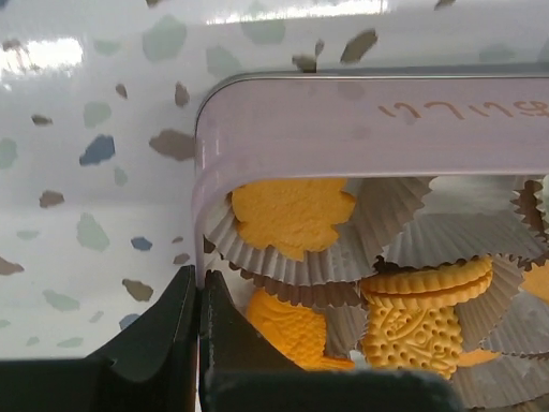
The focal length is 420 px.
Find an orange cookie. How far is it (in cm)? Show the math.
Pixel: (404, 338)
Endpoints: (361, 341), (461, 342)
Span in pixels = √((461 - 361)² + (342 - 341)²) = 100 px
True span ≈ 4.5 cm
Depth = focal length × true span / span in pixels = 420 × 4.5 / 100 = 18.9 cm
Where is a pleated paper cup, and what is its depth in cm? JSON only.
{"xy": [509, 380], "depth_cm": 20.5}
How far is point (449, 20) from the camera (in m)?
0.142
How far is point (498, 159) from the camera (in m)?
0.103
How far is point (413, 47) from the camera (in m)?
0.146
